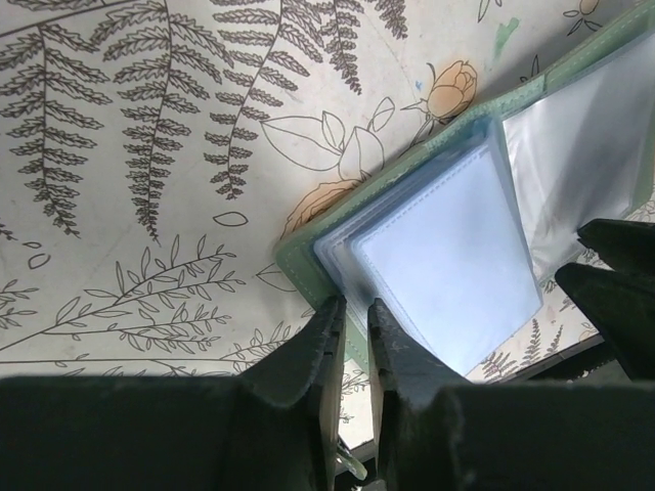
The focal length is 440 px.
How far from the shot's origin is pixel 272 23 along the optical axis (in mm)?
105

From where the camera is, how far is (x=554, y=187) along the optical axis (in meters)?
0.164

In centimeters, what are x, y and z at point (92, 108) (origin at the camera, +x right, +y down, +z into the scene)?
(-5.1, -3.0, 10.0)

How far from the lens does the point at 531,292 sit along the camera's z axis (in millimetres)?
180

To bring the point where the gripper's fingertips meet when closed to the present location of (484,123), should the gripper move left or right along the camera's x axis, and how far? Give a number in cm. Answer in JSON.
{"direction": "right", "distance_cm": 4.1}

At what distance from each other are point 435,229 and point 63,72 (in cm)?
10.5

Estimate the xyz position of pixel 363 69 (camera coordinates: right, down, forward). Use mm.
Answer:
(10, -48, 119)

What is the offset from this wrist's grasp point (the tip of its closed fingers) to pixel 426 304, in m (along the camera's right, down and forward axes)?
(0.026, 0.001, 0.006)

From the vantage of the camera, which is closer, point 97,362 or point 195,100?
point 195,100

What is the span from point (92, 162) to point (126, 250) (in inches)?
0.94

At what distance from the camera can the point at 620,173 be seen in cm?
17.9

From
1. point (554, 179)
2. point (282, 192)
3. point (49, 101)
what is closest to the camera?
point (49, 101)

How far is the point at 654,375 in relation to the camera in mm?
156

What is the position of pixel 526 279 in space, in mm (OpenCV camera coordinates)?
(82, 14, 175)

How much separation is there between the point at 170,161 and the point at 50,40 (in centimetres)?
3.2

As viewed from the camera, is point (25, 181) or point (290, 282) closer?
point (25, 181)

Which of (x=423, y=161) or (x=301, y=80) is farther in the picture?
(x=423, y=161)

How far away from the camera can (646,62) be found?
14.8 centimetres

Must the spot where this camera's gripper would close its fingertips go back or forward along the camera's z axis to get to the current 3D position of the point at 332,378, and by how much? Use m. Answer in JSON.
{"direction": "back", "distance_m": 0.044}

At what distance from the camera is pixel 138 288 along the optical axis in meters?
0.123

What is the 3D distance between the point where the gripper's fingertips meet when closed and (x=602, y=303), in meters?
0.096

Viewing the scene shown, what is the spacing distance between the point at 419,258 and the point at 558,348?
15.1cm

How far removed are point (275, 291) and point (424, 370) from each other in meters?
0.069

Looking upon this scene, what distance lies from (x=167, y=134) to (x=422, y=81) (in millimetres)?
72

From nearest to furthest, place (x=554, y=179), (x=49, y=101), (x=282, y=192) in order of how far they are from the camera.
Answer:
(x=49, y=101) → (x=282, y=192) → (x=554, y=179)

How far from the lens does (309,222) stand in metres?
0.135

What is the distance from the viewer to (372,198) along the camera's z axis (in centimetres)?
13.5
